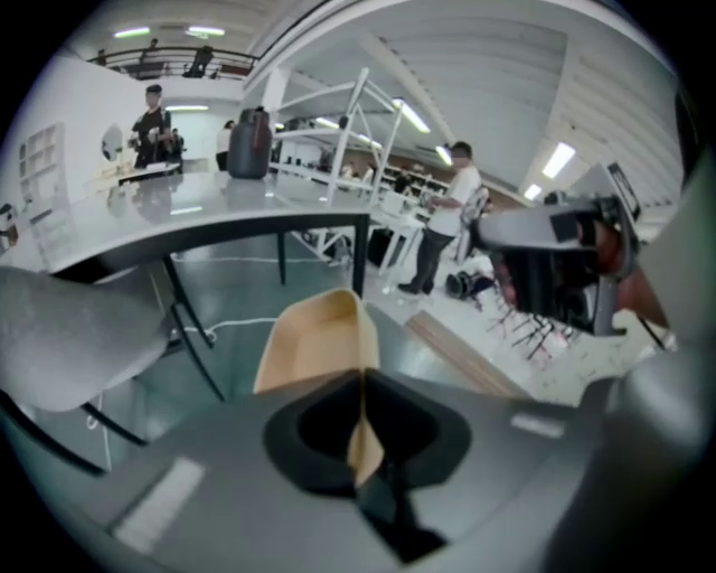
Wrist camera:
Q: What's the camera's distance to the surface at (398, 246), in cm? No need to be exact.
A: 233 centimetres
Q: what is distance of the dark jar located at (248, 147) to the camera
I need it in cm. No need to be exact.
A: 34 centimetres
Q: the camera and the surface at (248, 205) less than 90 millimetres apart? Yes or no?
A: no
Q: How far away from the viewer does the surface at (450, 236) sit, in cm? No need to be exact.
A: 146 centimetres
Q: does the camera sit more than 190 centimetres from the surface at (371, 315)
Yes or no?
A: no
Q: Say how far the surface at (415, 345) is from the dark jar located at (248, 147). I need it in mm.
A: 1222 millimetres
